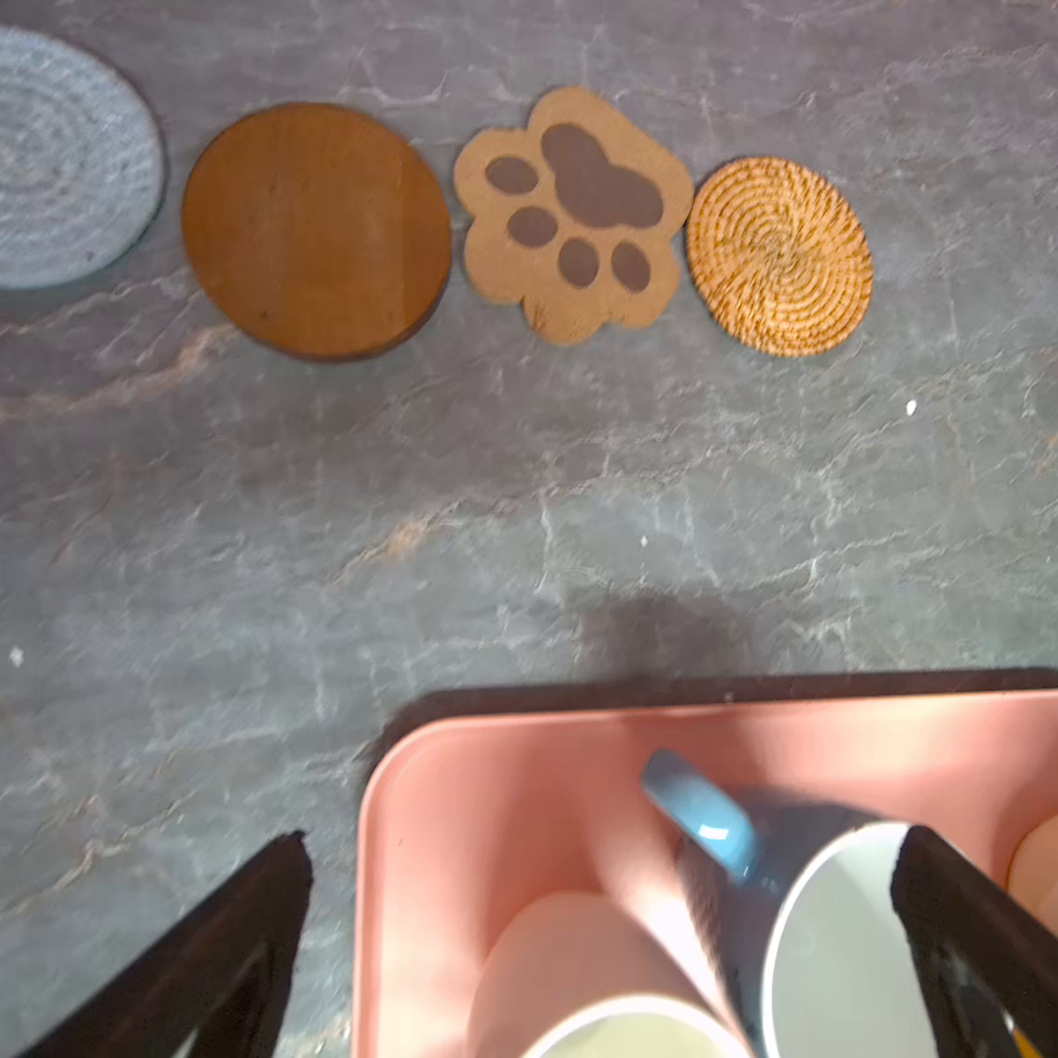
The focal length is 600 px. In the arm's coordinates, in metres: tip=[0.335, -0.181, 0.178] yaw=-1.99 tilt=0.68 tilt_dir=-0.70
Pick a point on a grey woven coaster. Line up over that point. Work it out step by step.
Grey woven coaster: at (1, 155)
Going straight down, the gripper lands at: (511, 730)
Offset right in the image ≈ -0.208 m
Offset up in the image ≈ 0.215 m
Image right, in the arm's axes = (cos(yaw), sin(yaw)) = (cos(-1.99), sin(-1.99)) = (-0.407, -0.913)
Image up, in the arm's axes = (-sin(yaw), cos(yaw)) = (0.913, -0.407)
Move = offset right × image right + offset up × image up = -0.208 × (-0.407, -0.913) + 0.215 × (0.913, -0.407) = (0.281, 0.102) m
New position = tip + move = (0.335, -0.181) + (0.281, 0.102) = (0.616, -0.079) m
Length of the move = √(0.281² + 0.102²) = 0.299 m
Lined up before the move (within 0.02 m)? 0.299 ≥ 0.02, so no
